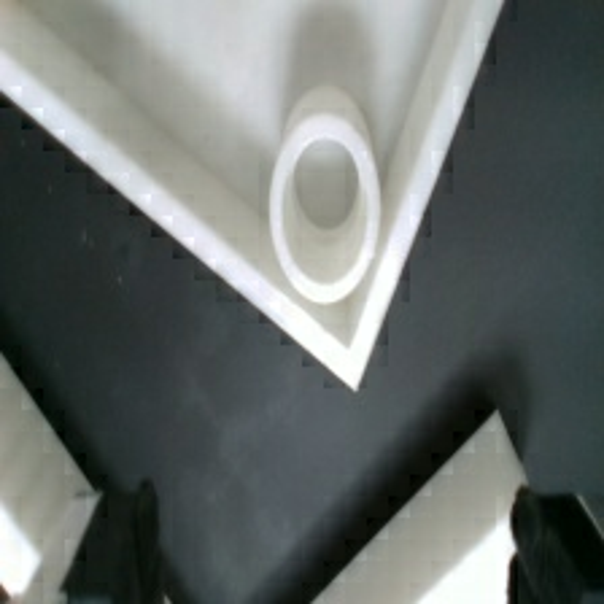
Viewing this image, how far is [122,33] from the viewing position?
0.14 metres

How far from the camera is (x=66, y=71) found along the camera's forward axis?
0.14 m

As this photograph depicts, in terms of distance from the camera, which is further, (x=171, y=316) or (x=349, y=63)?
(x=171, y=316)

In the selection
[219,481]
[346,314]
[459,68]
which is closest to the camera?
[459,68]

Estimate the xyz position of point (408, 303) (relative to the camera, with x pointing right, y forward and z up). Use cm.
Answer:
(3.9, 16.3, -0.1)

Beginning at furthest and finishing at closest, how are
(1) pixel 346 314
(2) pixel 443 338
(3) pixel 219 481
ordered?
1. (3) pixel 219 481
2. (2) pixel 443 338
3. (1) pixel 346 314

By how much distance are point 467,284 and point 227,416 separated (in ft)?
0.33

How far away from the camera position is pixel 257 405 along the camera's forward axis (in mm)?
178

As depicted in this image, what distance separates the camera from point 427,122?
120 millimetres

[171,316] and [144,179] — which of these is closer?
[144,179]

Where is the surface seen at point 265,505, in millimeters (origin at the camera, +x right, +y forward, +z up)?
(-18, 189, -52)

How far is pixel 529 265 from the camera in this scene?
6.21 inches

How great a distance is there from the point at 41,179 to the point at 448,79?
145 millimetres

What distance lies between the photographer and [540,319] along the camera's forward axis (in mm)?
162

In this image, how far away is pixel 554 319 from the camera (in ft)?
0.53

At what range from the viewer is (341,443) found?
0.18 meters

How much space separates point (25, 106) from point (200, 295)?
2.62 inches

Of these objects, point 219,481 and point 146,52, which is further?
point 219,481

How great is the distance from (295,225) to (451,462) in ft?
0.29

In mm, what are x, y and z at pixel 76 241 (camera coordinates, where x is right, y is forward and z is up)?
(-89, 165, 12)

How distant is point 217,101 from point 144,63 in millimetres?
25

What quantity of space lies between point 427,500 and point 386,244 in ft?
0.25

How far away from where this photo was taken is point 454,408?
0.17 m
